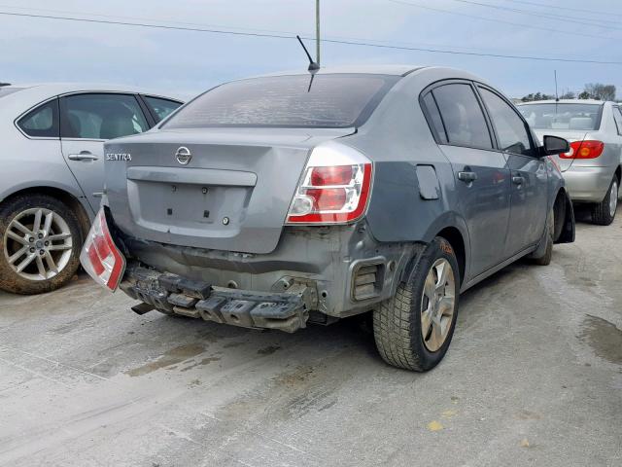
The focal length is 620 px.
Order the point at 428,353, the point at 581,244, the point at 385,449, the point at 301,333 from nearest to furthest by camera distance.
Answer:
the point at 385,449
the point at 428,353
the point at 301,333
the point at 581,244

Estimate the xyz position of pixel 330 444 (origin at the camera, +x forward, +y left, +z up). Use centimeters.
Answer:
(268, -9, -92)

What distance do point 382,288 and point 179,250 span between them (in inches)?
41.2

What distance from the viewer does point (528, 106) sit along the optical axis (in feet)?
28.2

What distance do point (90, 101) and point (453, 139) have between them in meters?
3.30

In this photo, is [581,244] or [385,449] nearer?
[385,449]

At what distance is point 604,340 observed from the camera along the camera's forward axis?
392 centimetres

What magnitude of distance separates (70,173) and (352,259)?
3132mm

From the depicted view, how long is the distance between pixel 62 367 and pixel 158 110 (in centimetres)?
306

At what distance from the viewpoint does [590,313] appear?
4449 millimetres

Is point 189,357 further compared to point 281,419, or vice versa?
point 189,357

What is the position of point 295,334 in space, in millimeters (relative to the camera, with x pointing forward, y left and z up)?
(4004, 98, -654)

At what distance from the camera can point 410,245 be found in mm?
3129

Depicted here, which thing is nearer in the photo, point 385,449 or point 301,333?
point 385,449

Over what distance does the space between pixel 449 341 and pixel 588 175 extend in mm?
4908

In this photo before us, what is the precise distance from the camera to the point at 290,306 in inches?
111

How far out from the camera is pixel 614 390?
3191 mm

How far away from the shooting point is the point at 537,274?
5523mm

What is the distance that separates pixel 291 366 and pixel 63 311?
2.02m

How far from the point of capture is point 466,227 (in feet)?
12.0

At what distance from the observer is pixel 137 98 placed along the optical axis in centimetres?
576

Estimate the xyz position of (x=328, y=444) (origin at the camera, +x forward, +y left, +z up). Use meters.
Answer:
(2.68, -0.08, -0.92)

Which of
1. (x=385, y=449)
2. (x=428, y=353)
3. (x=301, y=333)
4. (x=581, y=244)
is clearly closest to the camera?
(x=385, y=449)
